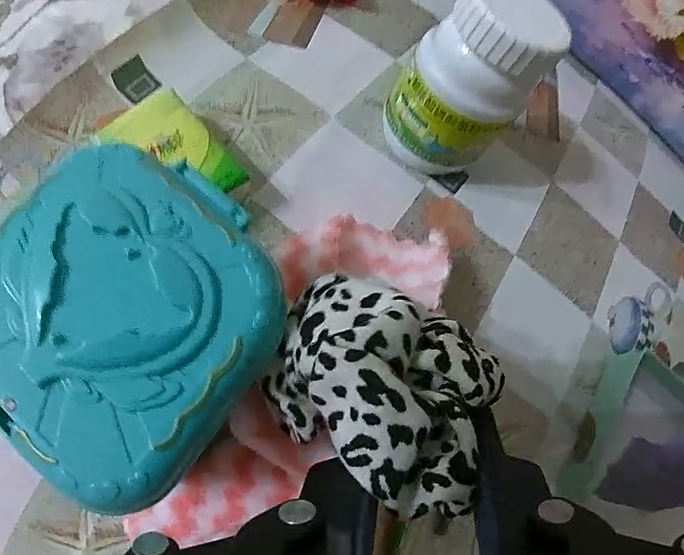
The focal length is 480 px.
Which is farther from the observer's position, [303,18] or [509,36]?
[303,18]

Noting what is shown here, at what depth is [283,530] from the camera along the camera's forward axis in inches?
2.84

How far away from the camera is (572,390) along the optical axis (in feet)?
0.745

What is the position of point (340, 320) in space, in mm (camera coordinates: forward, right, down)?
(108, 0, 10)

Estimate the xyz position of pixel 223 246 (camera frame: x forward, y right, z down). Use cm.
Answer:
(11.6, -3.0, -0.8)

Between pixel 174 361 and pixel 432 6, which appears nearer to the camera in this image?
pixel 174 361

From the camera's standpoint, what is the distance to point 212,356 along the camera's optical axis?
106 millimetres

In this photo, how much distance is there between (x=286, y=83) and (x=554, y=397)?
221 millimetres

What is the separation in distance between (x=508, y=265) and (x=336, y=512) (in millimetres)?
192

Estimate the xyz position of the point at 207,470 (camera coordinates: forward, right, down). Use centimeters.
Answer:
(16.2, -5.2, 7.0)

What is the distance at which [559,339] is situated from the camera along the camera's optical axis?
235mm

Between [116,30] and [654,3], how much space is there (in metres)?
0.379

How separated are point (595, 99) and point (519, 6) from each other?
20.4cm

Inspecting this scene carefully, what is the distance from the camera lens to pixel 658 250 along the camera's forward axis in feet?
0.924

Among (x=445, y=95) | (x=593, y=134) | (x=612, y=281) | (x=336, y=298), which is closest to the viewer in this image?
(x=336, y=298)

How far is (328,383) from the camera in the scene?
9.4 centimetres

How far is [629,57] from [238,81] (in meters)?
0.304

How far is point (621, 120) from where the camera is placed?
32.2 centimetres

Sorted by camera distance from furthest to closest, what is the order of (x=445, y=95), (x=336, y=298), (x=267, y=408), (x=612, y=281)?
(x=612, y=281), (x=445, y=95), (x=267, y=408), (x=336, y=298)

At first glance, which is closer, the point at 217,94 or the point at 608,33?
the point at 217,94

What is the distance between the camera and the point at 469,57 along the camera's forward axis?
17.7 cm

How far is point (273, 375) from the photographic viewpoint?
0.407 ft

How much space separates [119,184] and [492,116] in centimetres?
15.5
